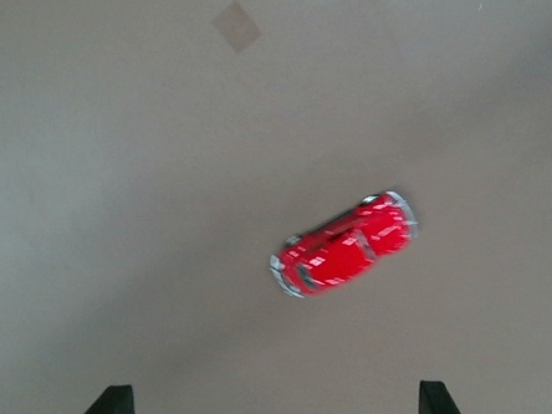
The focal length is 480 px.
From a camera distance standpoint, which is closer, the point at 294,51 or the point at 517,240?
the point at 294,51

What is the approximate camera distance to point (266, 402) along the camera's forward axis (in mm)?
434

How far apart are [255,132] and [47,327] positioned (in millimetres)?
242

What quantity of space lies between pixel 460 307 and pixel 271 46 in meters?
0.27

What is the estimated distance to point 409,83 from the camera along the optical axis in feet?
1.17

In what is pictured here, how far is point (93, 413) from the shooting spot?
0.13 metres

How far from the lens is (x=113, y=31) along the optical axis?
0.35 meters

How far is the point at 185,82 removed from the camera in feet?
1.18

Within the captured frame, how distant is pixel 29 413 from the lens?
0.44 metres

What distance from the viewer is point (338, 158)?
373mm

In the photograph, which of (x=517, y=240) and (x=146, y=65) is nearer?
(x=146, y=65)

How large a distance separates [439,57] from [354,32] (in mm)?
66

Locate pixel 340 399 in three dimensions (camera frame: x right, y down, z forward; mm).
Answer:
(59, 175, 432)

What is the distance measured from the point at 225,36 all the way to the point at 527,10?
0.22 m

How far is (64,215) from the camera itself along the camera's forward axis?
390 mm

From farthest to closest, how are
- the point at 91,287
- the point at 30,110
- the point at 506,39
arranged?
the point at 91,287
the point at 30,110
the point at 506,39

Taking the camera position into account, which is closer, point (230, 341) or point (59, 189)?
point (59, 189)

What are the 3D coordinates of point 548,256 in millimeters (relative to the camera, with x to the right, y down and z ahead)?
(231, 42, 390)

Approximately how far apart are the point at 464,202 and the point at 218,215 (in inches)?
7.80

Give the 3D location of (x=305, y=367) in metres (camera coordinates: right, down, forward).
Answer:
(0.026, 0.142, 0.423)

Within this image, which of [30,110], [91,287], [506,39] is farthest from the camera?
[91,287]

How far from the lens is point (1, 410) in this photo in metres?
0.44
